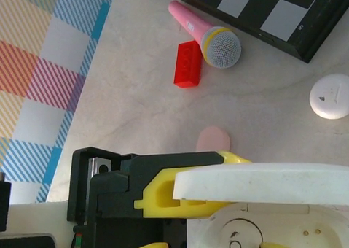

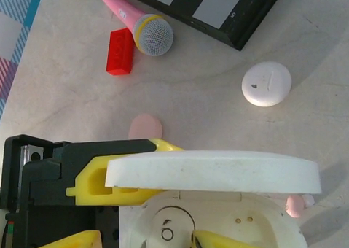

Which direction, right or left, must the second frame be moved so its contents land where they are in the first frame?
right
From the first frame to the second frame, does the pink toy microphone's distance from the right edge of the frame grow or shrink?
grow
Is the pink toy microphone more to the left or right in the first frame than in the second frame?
right
